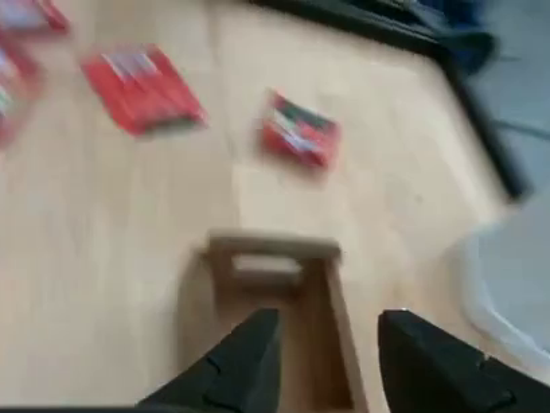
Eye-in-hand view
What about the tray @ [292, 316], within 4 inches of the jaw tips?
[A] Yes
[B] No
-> [B] No
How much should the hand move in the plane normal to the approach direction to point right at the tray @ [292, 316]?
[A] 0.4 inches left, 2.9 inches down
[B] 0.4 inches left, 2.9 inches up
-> [A] 0.4 inches left, 2.9 inches down
